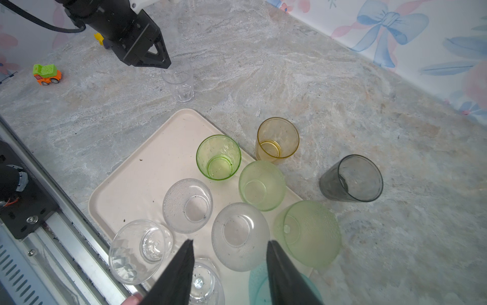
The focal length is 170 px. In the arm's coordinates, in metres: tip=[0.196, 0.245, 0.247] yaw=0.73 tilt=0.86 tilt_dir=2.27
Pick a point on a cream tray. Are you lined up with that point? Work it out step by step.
Cream tray: pixel (137, 185)
Going straight down, the gripper lands at: (225, 237)
Error right in the image: about -0.170 m
Error up in the image: about 0.084 m
Image right, in the arm's axes = (cos(yaw), sin(yaw)) = (cos(0.73), sin(0.73)) = (0.745, 0.667)
Image up, in the arm's axes = (-sin(yaw), cos(yaw)) = (-0.667, 0.745)
Move = error right * image right + error up * image up = -0.170 * (0.745, 0.667) + 0.084 * (-0.667, 0.745) = (-0.183, -0.051) m
Goal = tip + move = (0.196, 0.245) + (-0.183, -0.051) = (0.013, 0.194) m
Distance to move = sqrt((-0.183)^2 + (-0.051)^2) = 0.190 m
Lined up (within 0.02 m)? 0.190 >= 0.02, so no
